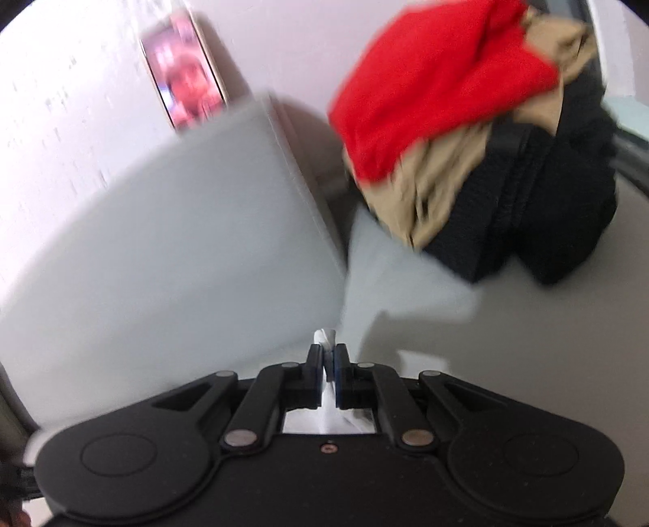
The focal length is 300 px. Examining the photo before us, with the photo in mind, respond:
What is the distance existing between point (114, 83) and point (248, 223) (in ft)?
0.980

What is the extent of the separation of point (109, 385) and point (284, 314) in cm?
28.8

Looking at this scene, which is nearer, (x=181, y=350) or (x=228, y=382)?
(x=228, y=382)

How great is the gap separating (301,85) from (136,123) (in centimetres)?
22.4

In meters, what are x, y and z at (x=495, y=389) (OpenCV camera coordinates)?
(0.075, 0.049, 0.118)

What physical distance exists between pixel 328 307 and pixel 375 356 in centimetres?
10.1

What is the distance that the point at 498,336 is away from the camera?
131 millimetres

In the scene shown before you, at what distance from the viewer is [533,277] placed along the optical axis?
132 millimetres

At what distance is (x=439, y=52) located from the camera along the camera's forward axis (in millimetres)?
136

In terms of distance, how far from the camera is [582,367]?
91 millimetres

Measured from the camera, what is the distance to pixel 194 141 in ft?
0.807

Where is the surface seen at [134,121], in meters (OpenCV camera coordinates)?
(-0.262, -0.212, 0.298)

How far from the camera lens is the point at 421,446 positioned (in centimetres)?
5.3

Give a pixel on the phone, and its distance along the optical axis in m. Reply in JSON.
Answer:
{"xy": [184, 76], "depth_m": 0.265}

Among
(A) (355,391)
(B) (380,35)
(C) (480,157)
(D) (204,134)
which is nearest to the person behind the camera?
(A) (355,391)

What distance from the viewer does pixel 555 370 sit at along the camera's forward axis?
0.330ft

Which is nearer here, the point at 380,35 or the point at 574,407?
the point at 574,407

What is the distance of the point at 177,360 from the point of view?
30.2cm
